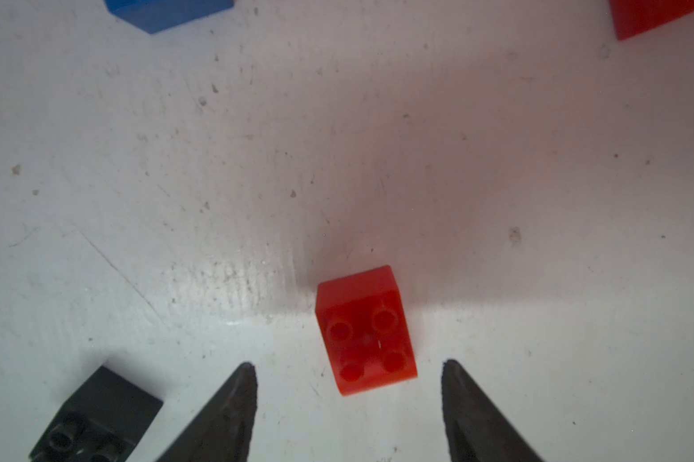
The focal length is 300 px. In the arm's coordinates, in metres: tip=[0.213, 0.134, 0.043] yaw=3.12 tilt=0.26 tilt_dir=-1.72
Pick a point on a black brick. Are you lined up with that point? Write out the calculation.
Black brick: pixel (95, 422)
Going straight down, the gripper lands at: (353, 347)
Error right in the image ≈ -0.102 m
Error up in the image ≈ -0.033 m
Image right, in the arm's axes = (cos(yaw), sin(yaw)) = (cos(3.12), sin(3.12)) = (-1.000, 0.022)
Image up, in the arm's axes = (-sin(yaw), cos(yaw)) = (-0.022, -1.000)
Move = error right * image right + error up * image up = -0.102 * (-1.000, 0.022) + (-0.033) * (-0.022, -1.000) = (0.103, 0.031) m
Goal = tip + move = (0.213, 0.134) + (0.103, 0.031) = (0.316, 0.165) m
Length of the move = sqrt(0.103^2 + 0.031^2) = 0.108 m
Lined up (within 0.02 m)? 0.108 >= 0.02, so no
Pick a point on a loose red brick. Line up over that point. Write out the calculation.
Loose red brick: pixel (364, 329)
Going straight down, the gripper lands at: (353, 347)
Error right in the image ≈ 0.004 m
Error up in the image ≈ 0.006 m
Image right, in the arm's axes = (cos(yaw), sin(yaw)) = (cos(3.12), sin(3.12)) = (-1.000, 0.022)
Image up, in the arm's axes = (-sin(yaw), cos(yaw)) = (-0.022, -1.000)
Move = error right * image right + error up * image up = 0.004 * (-1.000, 0.022) + 0.006 * (-0.022, -1.000) = (-0.004, -0.006) m
Goal = tip + move = (0.213, 0.134) + (-0.004, -0.006) = (0.209, 0.128) m
Length of the move = sqrt((-0.004)^2 + (-0.006)^2) = 0.007 m
Already lined up (within 0.02 m)? 0.007 < 0.02, so yes
